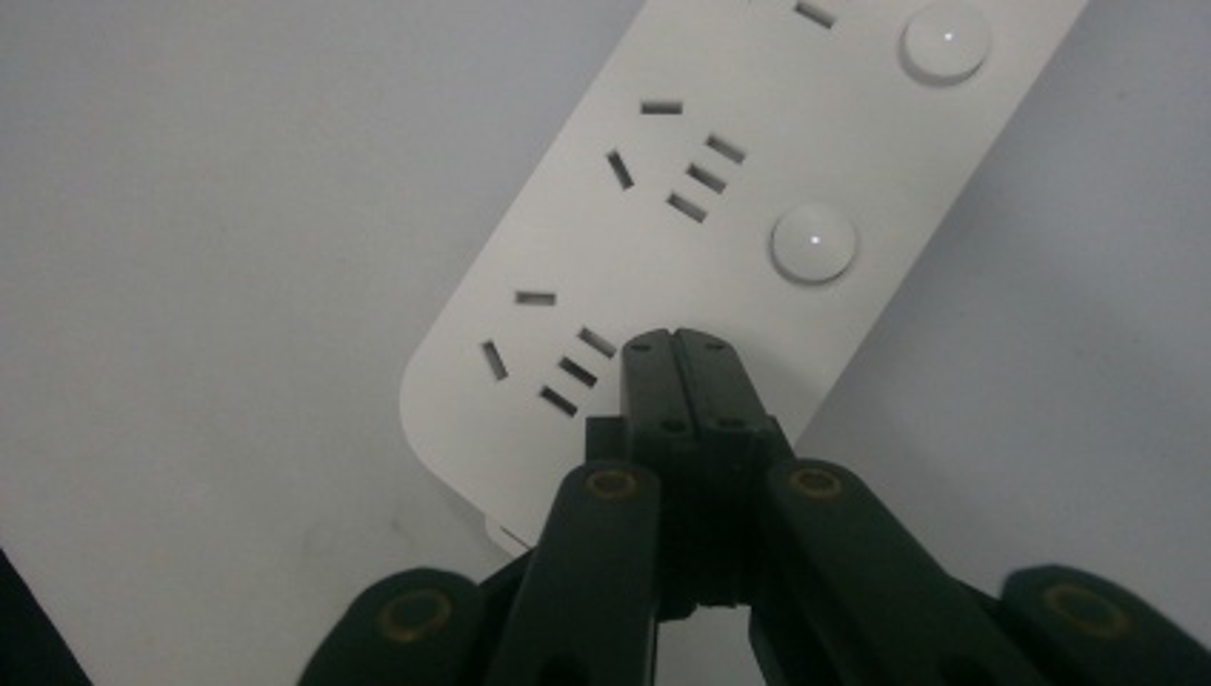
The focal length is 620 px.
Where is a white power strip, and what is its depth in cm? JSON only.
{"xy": [781, 132], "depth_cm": 11.1}
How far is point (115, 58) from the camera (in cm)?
16.6
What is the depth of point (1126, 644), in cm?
4.9
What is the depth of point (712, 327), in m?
0.110
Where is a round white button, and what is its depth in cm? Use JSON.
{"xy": [812, 238], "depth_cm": 10.8}
